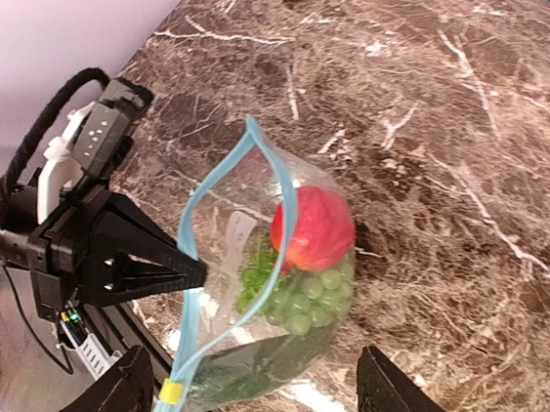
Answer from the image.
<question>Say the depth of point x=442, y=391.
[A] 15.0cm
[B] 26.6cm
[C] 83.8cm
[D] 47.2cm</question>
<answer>B</answer>
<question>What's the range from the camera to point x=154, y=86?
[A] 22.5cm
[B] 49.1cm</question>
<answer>B</answer>
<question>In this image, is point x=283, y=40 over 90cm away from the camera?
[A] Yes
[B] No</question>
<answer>B</answer>
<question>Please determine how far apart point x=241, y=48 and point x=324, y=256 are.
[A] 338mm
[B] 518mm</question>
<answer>A</answer>
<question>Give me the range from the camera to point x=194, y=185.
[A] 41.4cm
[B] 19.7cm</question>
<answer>A</answer>
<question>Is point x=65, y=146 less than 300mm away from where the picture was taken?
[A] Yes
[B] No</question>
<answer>A</answer>
